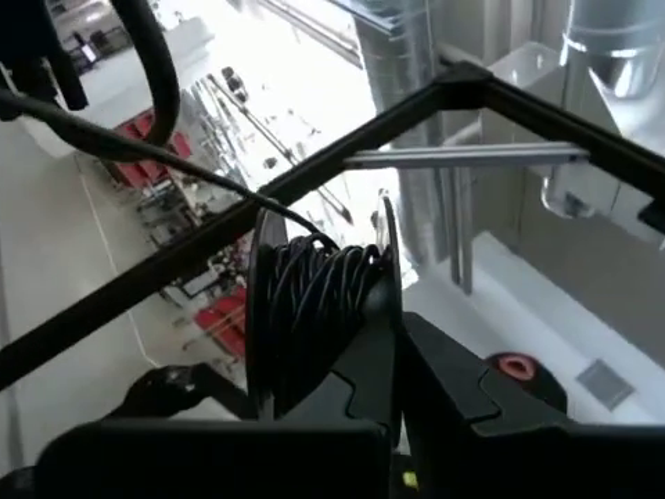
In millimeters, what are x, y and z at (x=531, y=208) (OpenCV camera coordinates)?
(1456, -298, 3229)

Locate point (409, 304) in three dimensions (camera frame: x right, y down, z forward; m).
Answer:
(0.637, 0.453, 3.685)

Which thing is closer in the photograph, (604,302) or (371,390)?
(371,390)

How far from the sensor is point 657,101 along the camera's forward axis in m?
1.531

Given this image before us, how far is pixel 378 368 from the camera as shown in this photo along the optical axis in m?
0.073

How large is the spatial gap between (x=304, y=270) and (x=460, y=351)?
0.051 metres

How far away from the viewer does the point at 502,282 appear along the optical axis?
11.654 ft

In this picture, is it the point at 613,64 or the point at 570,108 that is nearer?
the point at 613,64

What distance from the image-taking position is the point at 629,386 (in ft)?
9.358

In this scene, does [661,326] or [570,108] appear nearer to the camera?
[570,108]

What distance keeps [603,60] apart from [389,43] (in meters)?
1.496

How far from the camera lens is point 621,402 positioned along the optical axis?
281.1cm

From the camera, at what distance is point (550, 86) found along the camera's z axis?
1642 millimetres

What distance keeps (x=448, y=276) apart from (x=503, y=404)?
149.52 inches

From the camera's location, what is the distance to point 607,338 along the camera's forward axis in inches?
120.91

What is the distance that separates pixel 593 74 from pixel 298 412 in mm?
1747

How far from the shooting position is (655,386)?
9.203 ft
